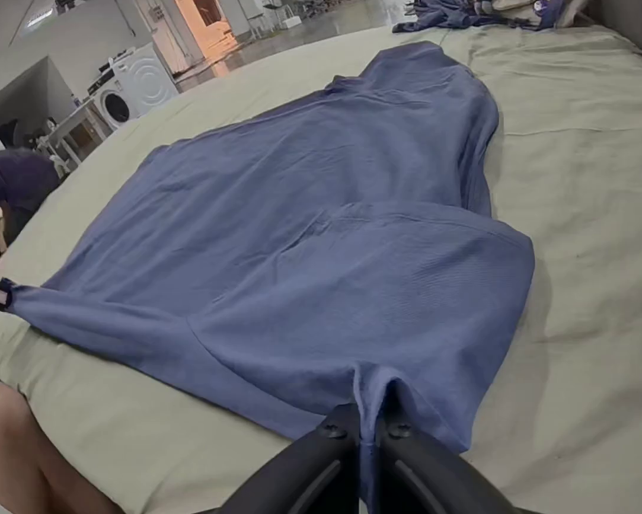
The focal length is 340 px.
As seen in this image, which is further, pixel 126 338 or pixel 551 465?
pixel 126 338

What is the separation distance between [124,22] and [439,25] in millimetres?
8168

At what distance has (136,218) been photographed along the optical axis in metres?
0.445

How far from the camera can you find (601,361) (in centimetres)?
12.4

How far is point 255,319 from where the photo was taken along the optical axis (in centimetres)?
20.3

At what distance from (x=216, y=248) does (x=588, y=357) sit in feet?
0.997

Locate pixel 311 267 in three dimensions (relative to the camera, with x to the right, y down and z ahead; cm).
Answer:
(-0.6, 0.7, 22.0)

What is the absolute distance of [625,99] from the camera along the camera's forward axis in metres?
0.243

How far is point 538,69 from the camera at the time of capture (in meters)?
0.346

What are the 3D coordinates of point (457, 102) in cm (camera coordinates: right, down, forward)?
(13.8, -16.3, 30.8)

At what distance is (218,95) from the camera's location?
847 millimetres

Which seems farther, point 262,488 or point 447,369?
point 447,369

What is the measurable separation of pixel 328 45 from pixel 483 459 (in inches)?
39.29

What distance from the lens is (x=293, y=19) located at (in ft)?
17.547

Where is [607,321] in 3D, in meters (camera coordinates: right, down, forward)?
(0.153, 0.034, 0.135)

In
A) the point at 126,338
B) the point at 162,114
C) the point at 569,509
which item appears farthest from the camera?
the point at 162,114

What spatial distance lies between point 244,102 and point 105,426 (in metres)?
0.641

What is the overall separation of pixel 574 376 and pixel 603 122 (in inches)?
10.56

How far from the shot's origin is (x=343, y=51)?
0.713 metres

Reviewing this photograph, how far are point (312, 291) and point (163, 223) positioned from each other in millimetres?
281

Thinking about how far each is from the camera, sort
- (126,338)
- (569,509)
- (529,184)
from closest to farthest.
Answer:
(569,509), (529,184), (126,338)

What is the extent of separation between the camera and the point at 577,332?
140 mm

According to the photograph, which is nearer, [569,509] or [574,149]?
[569,509]
